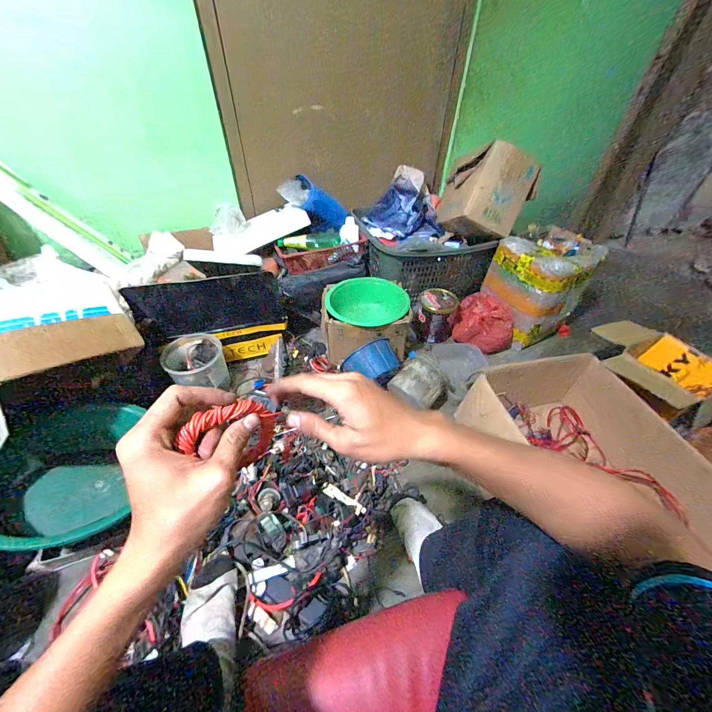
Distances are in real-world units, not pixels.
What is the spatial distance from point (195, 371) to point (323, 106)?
99.6 centimetres

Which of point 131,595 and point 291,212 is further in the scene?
point 291,212

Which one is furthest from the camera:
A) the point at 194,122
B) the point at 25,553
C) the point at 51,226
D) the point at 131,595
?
the point at 194,122

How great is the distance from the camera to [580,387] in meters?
0.937

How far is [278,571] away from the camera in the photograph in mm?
655

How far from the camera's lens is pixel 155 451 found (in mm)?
208

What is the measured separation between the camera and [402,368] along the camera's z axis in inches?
36.44

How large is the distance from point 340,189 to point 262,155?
1.046ft

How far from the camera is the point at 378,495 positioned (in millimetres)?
767

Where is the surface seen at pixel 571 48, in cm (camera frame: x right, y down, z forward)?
(68.4, -97.8, 99.1)

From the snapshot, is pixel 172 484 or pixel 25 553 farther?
pixel 25 553

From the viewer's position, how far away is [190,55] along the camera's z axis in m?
1.078

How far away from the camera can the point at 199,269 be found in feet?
3.114

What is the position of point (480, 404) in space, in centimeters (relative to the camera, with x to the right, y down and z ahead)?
(31.4, 12.1, 78.5)

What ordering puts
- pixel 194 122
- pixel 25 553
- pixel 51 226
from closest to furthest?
pixel 25 553, pixel 51 226, pixel 194 122

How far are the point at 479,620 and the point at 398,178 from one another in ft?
4.500

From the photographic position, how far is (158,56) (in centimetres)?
105.2

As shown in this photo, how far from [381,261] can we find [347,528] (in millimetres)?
858

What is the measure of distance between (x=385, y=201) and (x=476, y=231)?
1.321ft

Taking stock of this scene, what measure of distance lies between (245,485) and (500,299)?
3.444 ft

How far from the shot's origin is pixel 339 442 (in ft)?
0.872

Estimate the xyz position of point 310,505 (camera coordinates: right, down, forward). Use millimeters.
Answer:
(-107, 353, 736)

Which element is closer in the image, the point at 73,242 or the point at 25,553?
the point at 25,553
